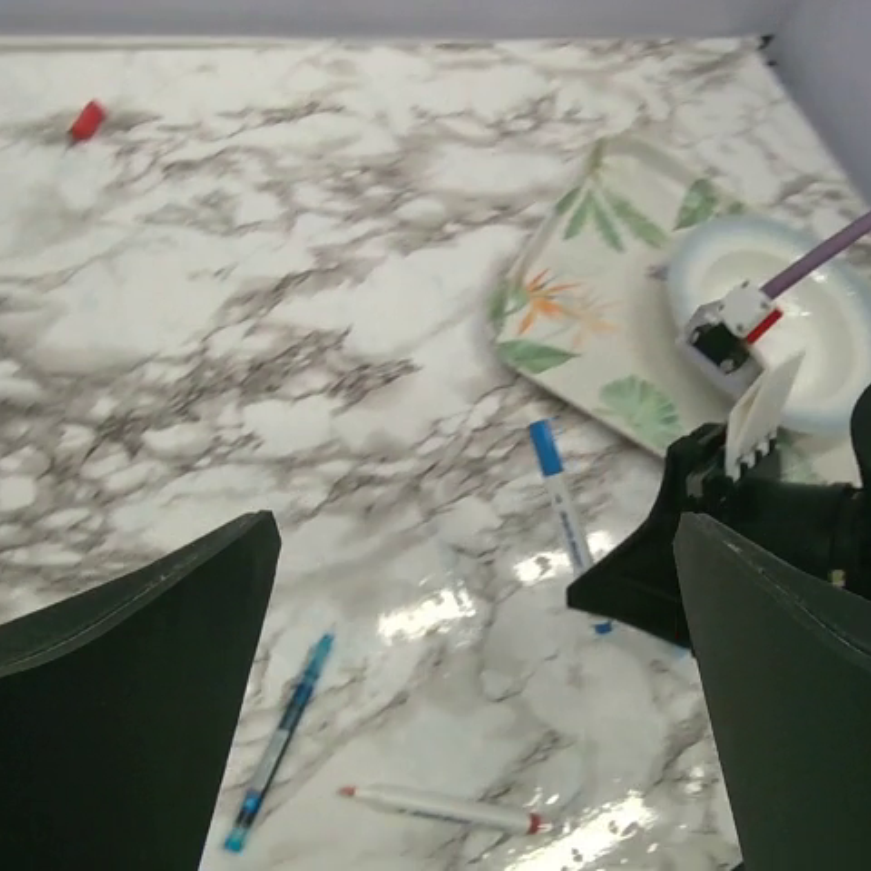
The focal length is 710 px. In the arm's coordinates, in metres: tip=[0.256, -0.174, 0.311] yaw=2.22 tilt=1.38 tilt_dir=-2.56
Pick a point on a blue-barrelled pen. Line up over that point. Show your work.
Blue-barrelled pen: at (265, 775)
Going straight down, the gripper lands at: (339, 715)
Gap right in the image ≈ -0.036 m
Gap up in the image ≈ -0.032 m
Image right, in the arm's axes = (cos(yaw), sin(yaw)) = (cos(2.22), sin(2.22)) = (-0.605, 0.797)
Image up, in the arm's axes = (-sin(yaw), cos(yaw)) = (-0.797, -0.605)
Move = gap right × image right + gap up × image up = -0.036 × (-0.605, 0.797) + (-0.032) × (-0.797, -0.605) = (0.047, -0.009) m
Target = tip + move = (0.256, -0.174) + (0.047, -0.009) = (0.303, -0.183) m
Length of the move = √(0.047² + (-0.009)²) = 0.048 m
Lined up before moving (within 0.02 m)? 0.048 ≥ 0.02, so no
